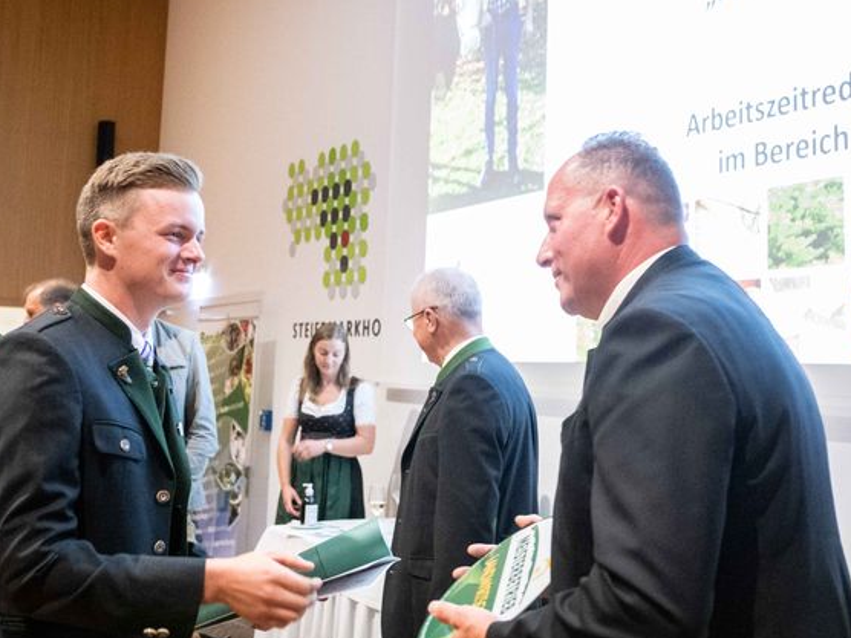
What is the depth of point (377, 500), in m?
4.797
